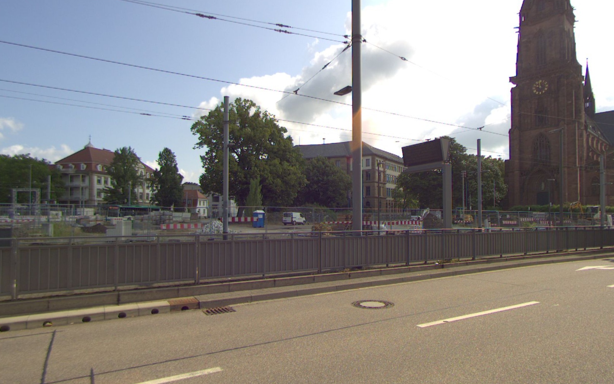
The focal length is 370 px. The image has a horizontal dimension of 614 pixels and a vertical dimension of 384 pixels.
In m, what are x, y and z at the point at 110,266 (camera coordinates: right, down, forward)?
(-3.47, 1.27, 6.53)

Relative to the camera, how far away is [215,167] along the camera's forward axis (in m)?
64.8

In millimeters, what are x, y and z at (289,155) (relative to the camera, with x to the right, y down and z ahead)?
(-3387, -6805, 72639)

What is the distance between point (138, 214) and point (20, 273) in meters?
69.2

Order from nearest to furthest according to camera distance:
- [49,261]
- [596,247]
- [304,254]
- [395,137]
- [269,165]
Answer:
1. [49,261]
2. [304,254]
3. [395,137]
4. [596,247]
5. [269,165]

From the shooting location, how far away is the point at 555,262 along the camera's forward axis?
11.9 metres

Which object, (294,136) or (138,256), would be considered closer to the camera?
(138,256)

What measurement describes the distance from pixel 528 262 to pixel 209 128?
179 ft

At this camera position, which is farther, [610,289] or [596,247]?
[596,247]

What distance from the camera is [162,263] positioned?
6960 millimetres

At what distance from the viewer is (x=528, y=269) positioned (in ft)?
35.1

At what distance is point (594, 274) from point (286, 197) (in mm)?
59383

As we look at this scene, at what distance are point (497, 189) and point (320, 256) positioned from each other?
81410mm

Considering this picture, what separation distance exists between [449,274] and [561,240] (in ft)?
24.9

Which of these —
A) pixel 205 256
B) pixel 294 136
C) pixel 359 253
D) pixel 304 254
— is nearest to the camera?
pixel 205 256

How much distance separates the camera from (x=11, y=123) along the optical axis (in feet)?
46.5

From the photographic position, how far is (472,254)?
1167cm

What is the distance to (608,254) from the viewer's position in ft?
48.4

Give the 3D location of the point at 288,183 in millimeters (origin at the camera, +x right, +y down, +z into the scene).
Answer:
(-3611, -1527, 73564)

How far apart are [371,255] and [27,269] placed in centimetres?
715

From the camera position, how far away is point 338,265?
362 inches

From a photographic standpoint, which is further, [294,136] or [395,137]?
[294,136]

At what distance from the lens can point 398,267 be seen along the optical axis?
993cm
